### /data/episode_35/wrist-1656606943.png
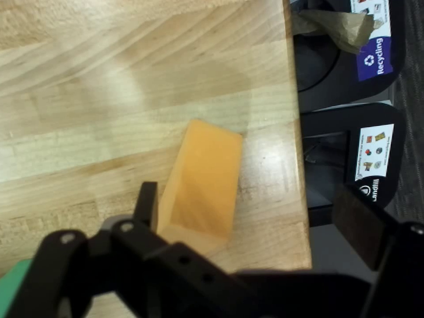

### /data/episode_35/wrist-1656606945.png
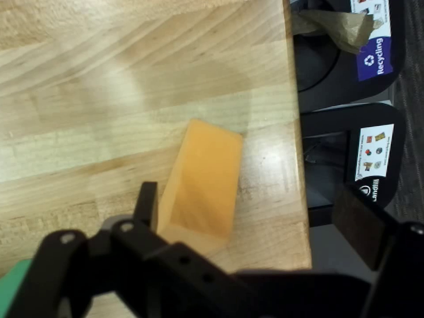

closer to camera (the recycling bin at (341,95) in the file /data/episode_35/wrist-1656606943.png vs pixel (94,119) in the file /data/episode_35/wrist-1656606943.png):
pixel (94,119) in the file /data/episode_35/wrist-1656606943.png
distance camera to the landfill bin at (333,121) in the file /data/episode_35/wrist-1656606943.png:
75.4 centimetres
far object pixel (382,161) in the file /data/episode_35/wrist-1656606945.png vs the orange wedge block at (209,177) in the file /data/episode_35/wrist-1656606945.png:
pixel (382,161) in the file /data/episode_35/wrist-1656606945.png
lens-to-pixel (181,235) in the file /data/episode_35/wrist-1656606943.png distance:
18.1 centimetres
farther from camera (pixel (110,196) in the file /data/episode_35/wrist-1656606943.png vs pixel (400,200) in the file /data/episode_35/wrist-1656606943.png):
pixel (400,200) in the file /data/episode_35/wrist-1656606943.png
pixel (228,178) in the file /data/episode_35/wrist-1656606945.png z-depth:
20.2 centimetres
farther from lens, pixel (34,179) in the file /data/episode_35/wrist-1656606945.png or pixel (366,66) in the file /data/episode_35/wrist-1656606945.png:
pixel (366,66) in the file /data/episode_35/wrist-1656606945.png
